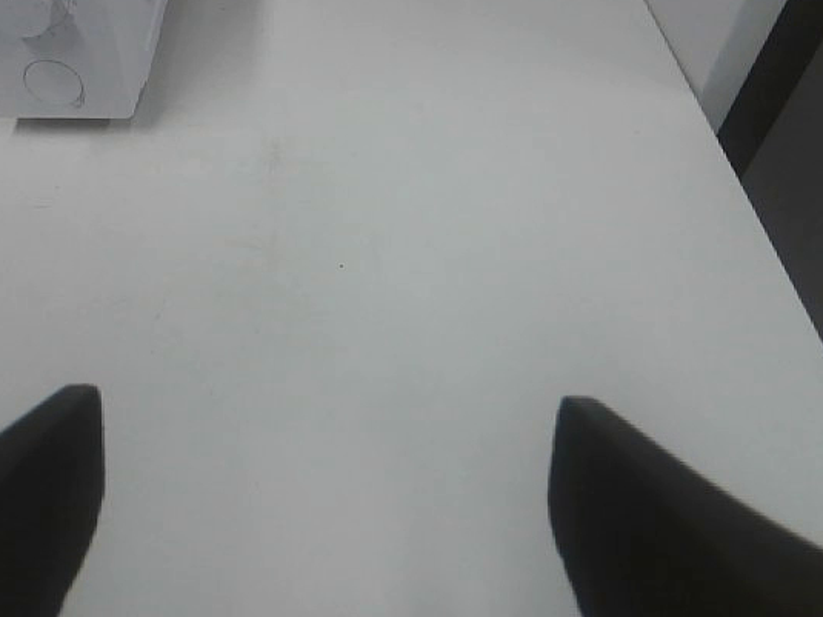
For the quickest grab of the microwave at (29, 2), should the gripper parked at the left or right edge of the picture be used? left
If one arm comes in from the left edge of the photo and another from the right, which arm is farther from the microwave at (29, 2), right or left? right
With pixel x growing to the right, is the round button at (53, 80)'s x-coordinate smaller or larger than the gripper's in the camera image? smaller
